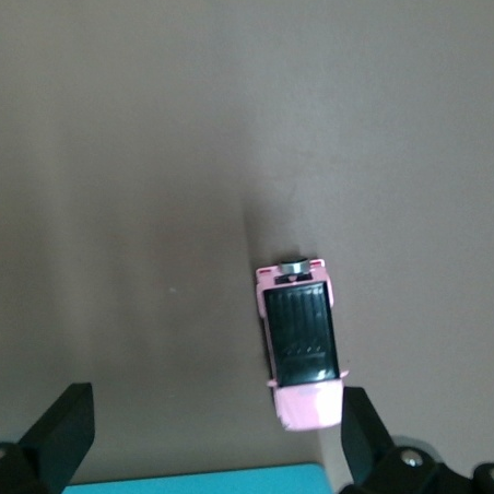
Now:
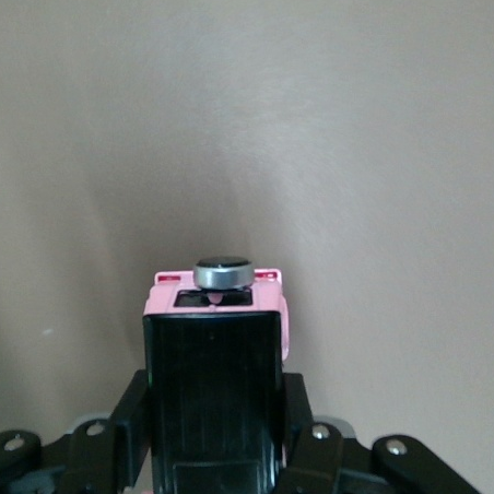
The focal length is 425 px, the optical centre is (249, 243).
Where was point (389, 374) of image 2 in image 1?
[406, 354]
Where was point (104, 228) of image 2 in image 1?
[227, 224]
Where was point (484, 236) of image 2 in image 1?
[489, 269]
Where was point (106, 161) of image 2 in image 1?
[237, 178]
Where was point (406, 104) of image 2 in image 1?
[450, 169]
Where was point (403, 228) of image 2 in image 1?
[433, 255]
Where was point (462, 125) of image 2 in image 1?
[487, 189]
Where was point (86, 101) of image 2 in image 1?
[230, 135]
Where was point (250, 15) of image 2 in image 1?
[353, 93]
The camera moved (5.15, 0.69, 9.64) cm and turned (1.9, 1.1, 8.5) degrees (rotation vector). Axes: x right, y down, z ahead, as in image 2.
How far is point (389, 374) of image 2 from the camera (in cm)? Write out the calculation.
Same point in image 1: (406, 354)
Lens distortion: small
Corrected for the turn = (406, 354) rotated by (-1.9, -1.1, -8.5) degrees = (414, 344)
Shift in y = 344 - 374 = -30 px
Pixels from centre = 344 - 243 = 101 px
Depth = (focal length × move down - pixels from centre × move ahead) / shift = (425 × 0.69 - 101 × 9.64) / (-30) = (293.25 - 973.64) / (-30) = -680.39 / (-30) = 22.7 cm
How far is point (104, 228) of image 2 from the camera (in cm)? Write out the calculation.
Same point in image 1: (227, 224)
Lens distortion: small
Corrected for the turn = (227, 224) rotated by (-1.9, -1.1, -8.5) degrees = (217, 242)
Shift in x = 217 - 104 = 113 px
Pixels from centre = 217 - 249 = -32 px
Depth = (focal length × move right - pixels from centre × move ahead) / shift = (425 × 5.15 - (-32) × 9.64) / 113 = (2188.75 - (-308.48)) / 113 = 2497.23 / 113 = 22.1 cm
